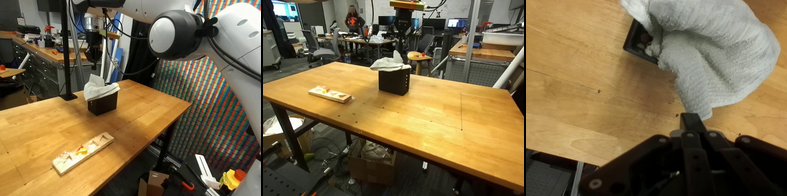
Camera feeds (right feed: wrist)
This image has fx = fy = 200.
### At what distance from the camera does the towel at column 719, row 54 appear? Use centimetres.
It's roughly 23.6 cm from the lens.

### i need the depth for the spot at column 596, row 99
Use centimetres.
Estimated at 36.1 cm.

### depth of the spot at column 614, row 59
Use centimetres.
Depth: 34.7 cm.

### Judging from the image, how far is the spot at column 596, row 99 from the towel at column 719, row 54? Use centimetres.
They're about 22.8 cm apart.

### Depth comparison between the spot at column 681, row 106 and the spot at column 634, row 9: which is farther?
The spot at column 681, row 106 sits farther back.

